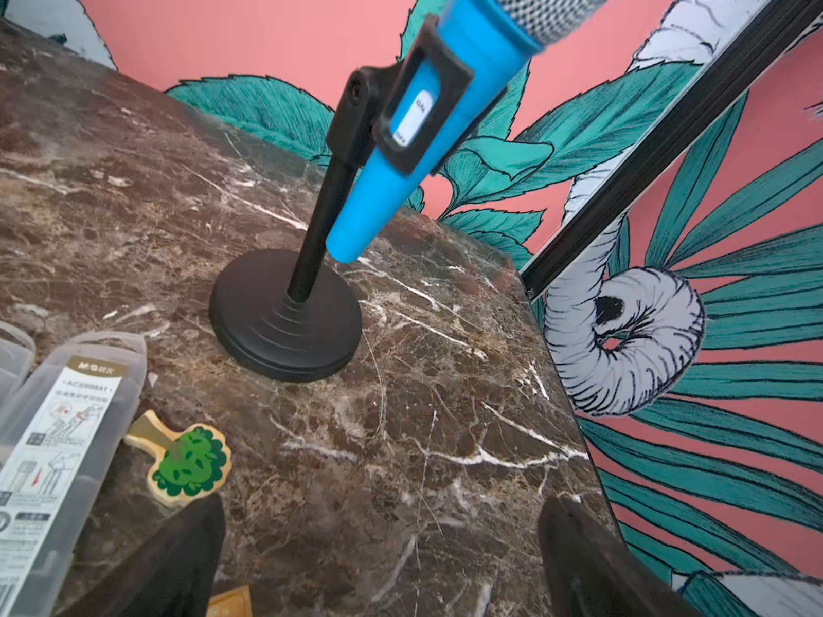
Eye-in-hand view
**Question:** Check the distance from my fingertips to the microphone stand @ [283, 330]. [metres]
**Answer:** 0.158 m

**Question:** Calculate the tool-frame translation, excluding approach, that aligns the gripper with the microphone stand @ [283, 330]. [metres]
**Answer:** left: 0.065 m, then down: 0.025 m

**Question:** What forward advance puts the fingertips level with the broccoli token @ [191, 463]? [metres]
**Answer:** 0.062 m

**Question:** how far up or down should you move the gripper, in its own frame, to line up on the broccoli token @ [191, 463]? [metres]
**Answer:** down: 0.053 m

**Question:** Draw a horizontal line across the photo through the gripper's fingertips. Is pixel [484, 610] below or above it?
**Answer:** below

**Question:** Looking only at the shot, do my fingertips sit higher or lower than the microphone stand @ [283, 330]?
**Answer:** lower

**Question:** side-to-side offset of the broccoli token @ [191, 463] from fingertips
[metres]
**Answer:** left: 0.096 m

